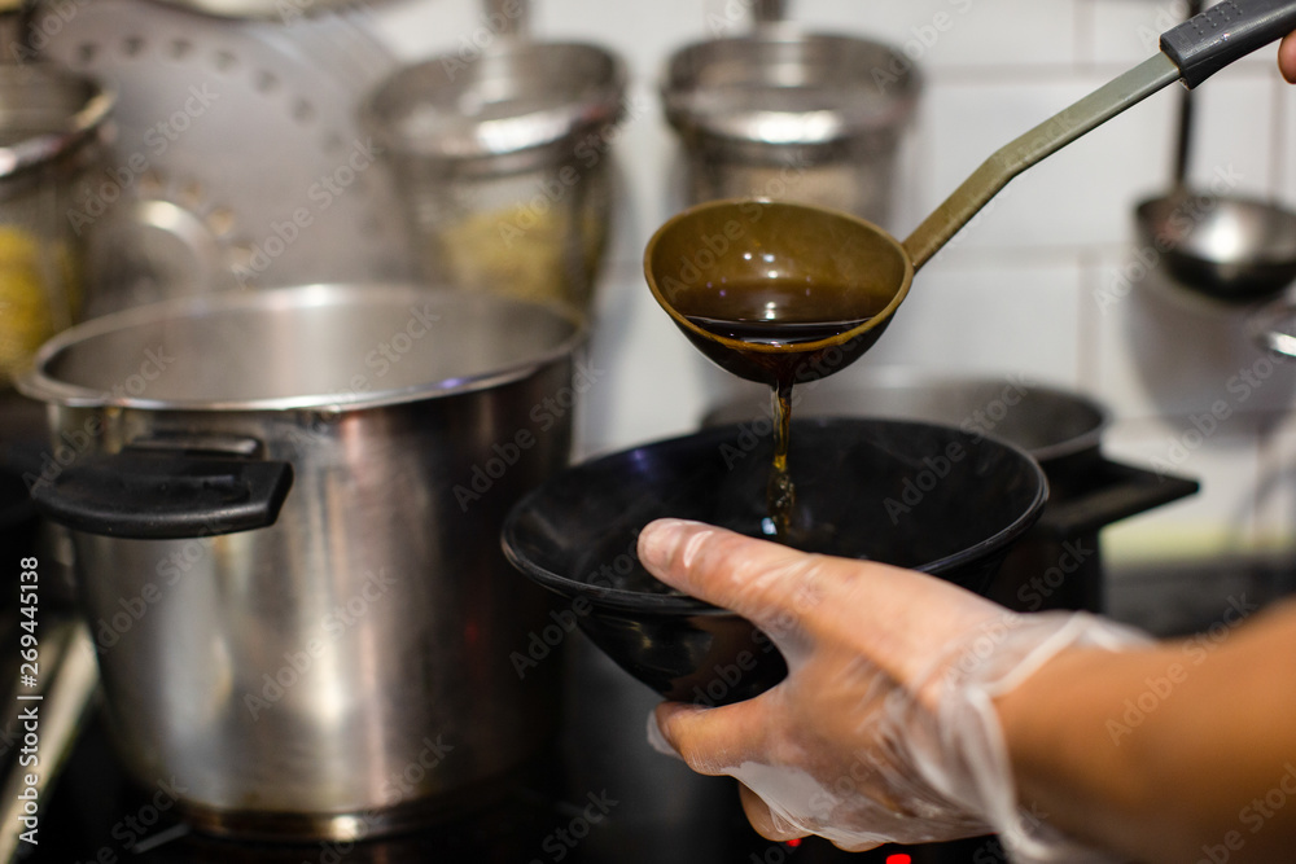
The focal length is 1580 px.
- estimated 3D distance, the black ceramic bowl at (725, 488) to the stainless steel pot at (312, 569) (m): 0.164
- farther item, the stainless steel pot at (312, 569) vs pixel (64, 718): pixel (64, 718)
- greater camera distance (pixel (379, 17), the black ceramic bowl at (725, 488)): pixel (379, 17)
- range to pixel (508, 266) (m): 0.784
